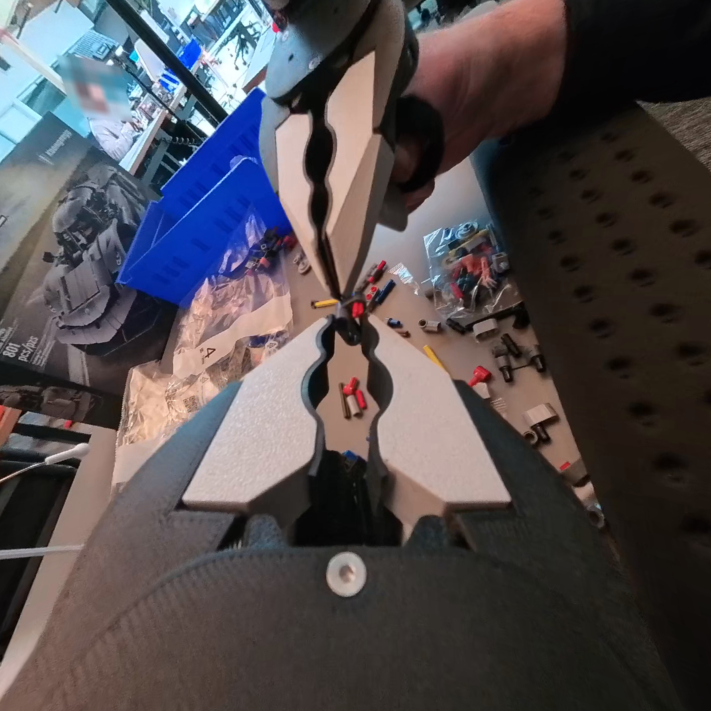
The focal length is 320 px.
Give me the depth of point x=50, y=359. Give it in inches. 15.4 in
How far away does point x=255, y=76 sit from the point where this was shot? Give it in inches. 49.4 in
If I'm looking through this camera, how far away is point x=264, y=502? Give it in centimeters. 6.4 cm
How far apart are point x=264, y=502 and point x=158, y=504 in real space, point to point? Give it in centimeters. 2.0 cm
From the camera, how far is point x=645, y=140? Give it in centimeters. 18.8 cm
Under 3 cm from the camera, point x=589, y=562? no
